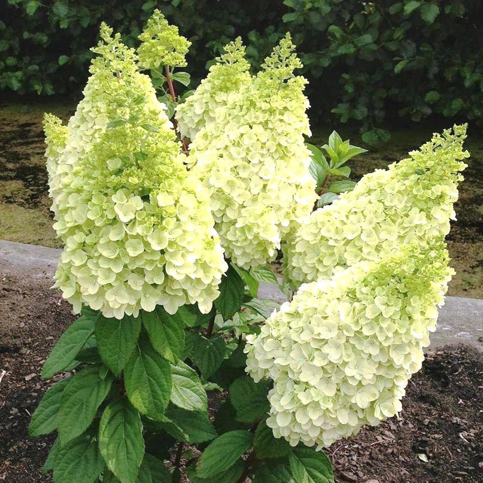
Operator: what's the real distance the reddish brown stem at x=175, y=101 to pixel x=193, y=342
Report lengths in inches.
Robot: 15.1 inches
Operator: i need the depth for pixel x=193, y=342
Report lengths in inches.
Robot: 49.6 inches
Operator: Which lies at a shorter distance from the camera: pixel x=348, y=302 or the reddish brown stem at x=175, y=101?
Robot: Pixel x=348, y=302
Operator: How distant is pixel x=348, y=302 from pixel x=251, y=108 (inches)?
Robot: 11.3 inches
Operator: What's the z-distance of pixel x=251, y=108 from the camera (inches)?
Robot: 44.8 inches
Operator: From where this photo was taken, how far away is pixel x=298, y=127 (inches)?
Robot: 45.0 inches
